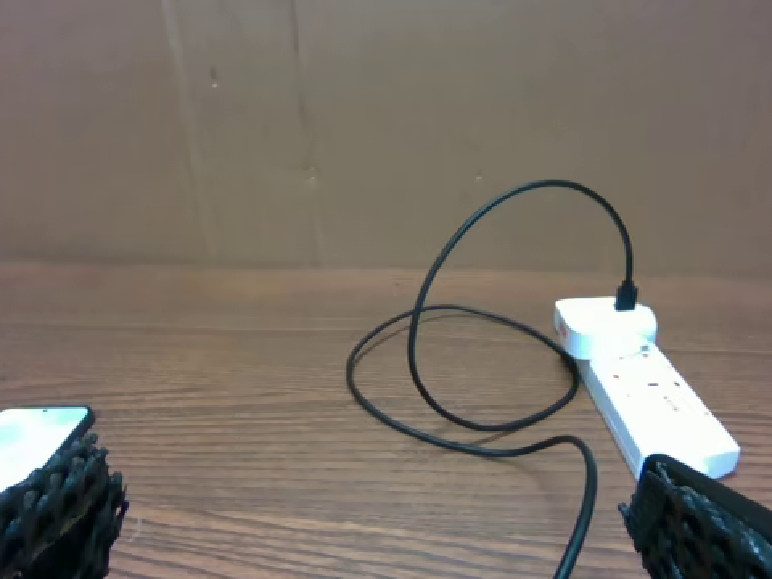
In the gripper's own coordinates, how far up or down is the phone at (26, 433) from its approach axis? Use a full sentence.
The up/down offset of the phone at (26, 433) from the tool axis, in the gripper's own frame, is 0.181 metres down.
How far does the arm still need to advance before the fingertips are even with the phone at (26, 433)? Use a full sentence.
Moving straight along its axis, the tool tip reaches the level of the phone at (26, 433) after 0.224 metres.
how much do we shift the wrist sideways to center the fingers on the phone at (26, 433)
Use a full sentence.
The off-center distance of the phone at (26, 433) from the gripper centerline is 0.261 metres to the left.
